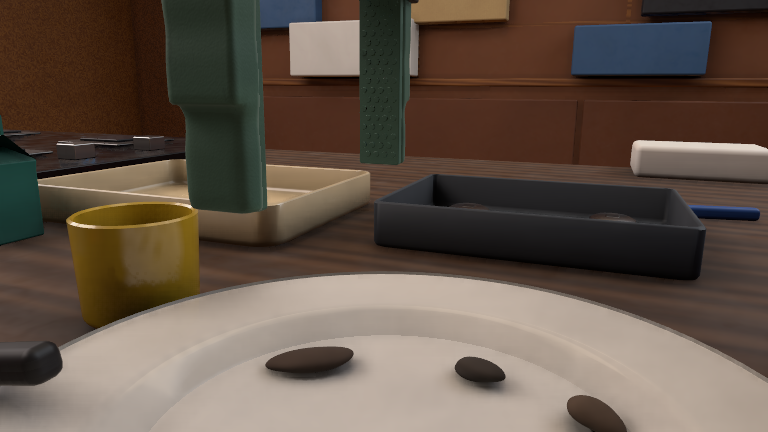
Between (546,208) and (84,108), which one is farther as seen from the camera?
(84,108)

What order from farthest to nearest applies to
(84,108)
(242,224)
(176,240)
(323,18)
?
(84,108) → (323,18) → (242,224) → (176,240)

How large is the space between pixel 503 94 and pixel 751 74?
106.5 cm

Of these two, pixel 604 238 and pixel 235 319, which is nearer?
pixel 235 319

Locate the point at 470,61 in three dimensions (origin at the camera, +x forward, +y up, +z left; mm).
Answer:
(2815, 786, -440)

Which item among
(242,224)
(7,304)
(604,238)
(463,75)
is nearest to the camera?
(7,304)

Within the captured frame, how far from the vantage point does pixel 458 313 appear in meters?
0.257

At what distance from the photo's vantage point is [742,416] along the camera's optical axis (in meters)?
0.172

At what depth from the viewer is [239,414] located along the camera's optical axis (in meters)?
0.190

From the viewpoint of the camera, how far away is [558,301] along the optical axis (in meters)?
0.263

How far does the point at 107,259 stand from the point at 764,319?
1.074 ft

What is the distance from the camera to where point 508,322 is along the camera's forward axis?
0.246m

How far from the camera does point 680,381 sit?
0.193 m

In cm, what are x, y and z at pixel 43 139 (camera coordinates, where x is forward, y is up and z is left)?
(109.1, 15.1, 67.1)

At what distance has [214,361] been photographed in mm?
219

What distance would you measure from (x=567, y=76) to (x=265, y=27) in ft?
5.425

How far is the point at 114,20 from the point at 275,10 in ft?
5.212

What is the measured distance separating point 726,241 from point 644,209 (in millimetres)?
69

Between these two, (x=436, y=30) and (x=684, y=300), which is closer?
(x=684, y=300)

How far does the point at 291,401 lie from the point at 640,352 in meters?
0.134

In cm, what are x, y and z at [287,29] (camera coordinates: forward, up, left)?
(313.9, 105.8, 54.7)

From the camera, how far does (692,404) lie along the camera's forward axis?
18.0 cm

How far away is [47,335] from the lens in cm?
26.2
